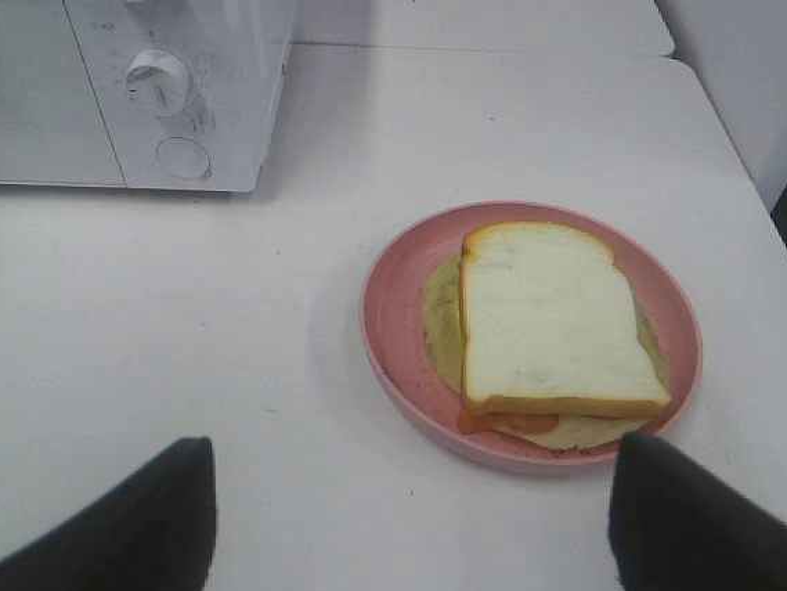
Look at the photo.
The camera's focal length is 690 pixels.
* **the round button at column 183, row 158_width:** 3.6cm
